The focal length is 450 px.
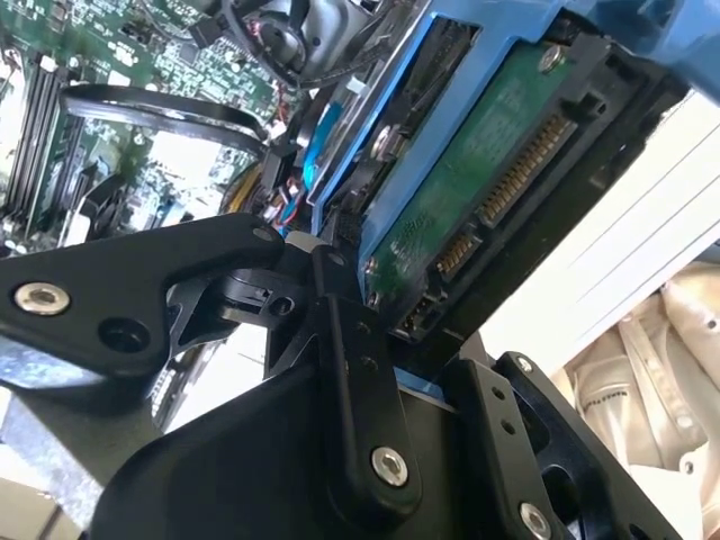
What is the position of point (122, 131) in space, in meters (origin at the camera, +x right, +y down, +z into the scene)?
(-0.183, -0.107, 0.341)

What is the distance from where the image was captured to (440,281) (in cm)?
9.9

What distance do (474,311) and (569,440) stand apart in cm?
3.5

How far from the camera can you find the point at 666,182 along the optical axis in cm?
38.0

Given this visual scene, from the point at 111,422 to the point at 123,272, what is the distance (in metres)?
0.025

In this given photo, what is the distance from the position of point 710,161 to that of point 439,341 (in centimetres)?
39.8

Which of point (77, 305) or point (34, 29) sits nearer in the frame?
point (77, 305)

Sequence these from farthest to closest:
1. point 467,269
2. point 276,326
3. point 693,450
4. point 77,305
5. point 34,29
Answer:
point 693,450
point 34,29
point 276,326
point 467,269
point 77,305

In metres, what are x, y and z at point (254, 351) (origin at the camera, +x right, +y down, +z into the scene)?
(-0.062, 0.050, 0.268)

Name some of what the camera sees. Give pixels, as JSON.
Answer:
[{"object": "green circuit board", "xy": [459, 169]}]

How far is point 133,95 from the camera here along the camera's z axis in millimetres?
187

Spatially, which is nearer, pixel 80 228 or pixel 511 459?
pixel 511 459

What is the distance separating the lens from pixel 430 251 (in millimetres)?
101

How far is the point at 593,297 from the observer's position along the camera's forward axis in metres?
0.448

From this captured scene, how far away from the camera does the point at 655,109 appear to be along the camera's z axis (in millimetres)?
71

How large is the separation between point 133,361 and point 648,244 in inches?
18.37

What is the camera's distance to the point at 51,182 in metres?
0.344

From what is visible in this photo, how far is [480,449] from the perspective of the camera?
3.14 inches
